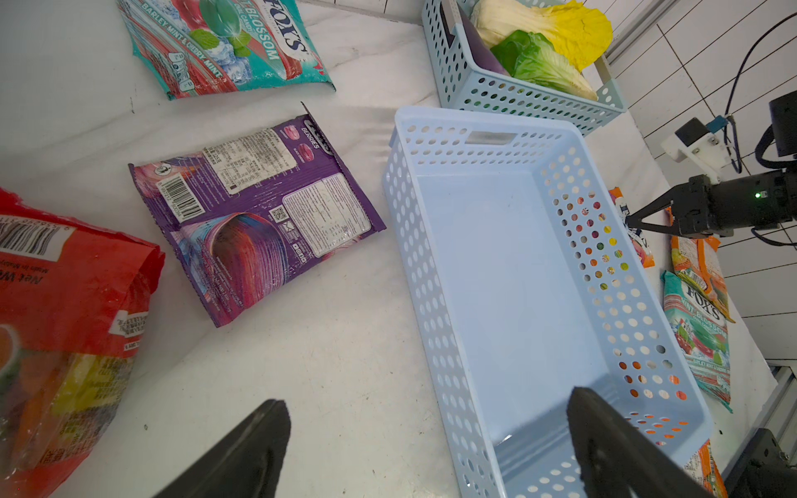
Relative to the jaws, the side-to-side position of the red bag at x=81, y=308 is 6.9 inches left.
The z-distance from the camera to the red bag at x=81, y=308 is 5.8 inches.
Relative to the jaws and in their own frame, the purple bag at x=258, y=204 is 4.9 inches left, 0.7 inches up and 6.1 inches forward.
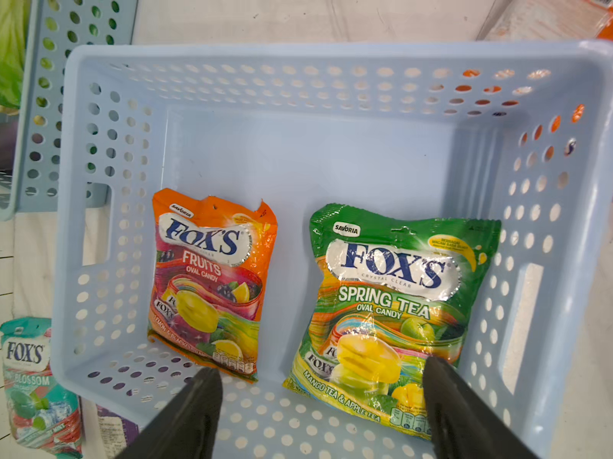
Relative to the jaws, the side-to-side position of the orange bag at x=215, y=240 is 2.9 inches left.
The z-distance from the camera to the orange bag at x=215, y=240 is 8.4 inches.
